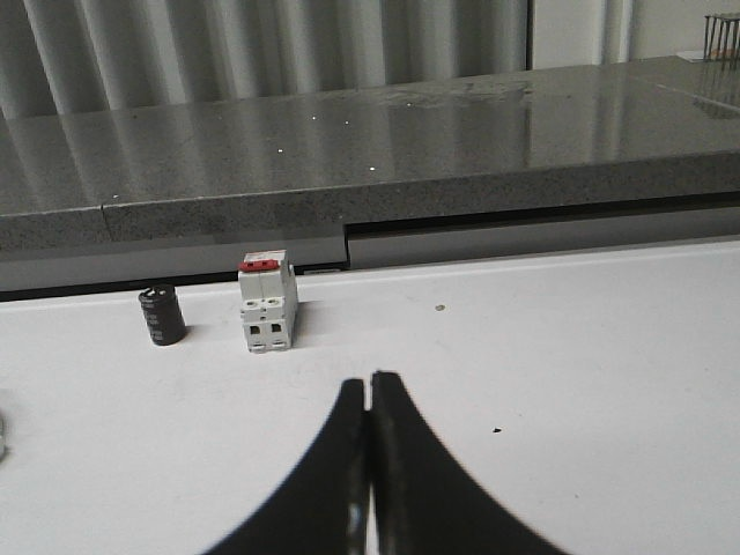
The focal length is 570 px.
Tell me how far into the scene the black cylinder sits, measured from the camera. (Unit: millimeters) Roughly is fine.
Answer:
Roughly 484 mm.
Tell me how far into the scene the white breaker at (268, 286) sits, measured from the camera. (Unit: millimeters) Roughly is fine.
Answer:
Roughly 466 mm.
Figure out the length of the black cylinder. (Unit: millimeters) Roughly is fine.
Answer:
Roughly 52 mm.
